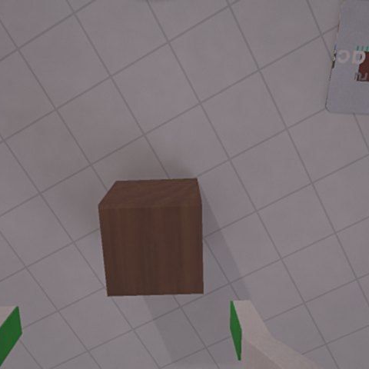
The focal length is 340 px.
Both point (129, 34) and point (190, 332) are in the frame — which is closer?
point (129, 34)

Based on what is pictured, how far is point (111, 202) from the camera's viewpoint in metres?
0.15

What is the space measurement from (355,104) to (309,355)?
0.16 m

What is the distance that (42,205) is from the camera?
0.20 meters

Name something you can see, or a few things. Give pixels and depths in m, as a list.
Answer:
- block [152, 238]: 0.151 m

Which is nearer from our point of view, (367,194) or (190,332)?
(367,194)

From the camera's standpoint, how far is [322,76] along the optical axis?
178 millimetres

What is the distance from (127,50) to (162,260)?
0.11 m

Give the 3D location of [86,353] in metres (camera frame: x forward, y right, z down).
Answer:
(0.222, -0.065, 0.112)

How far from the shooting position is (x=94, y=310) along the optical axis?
0.21 meters

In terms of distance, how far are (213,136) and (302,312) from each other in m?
0.13

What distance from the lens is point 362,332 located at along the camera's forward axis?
0.22 meters

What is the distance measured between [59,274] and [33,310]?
32mm

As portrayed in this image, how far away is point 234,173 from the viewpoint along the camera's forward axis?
191 mm

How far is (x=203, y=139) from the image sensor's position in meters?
0.19

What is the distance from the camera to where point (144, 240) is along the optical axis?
0.497 feet

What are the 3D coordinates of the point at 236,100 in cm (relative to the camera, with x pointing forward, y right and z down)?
(18.1, 2.8, -4.5)
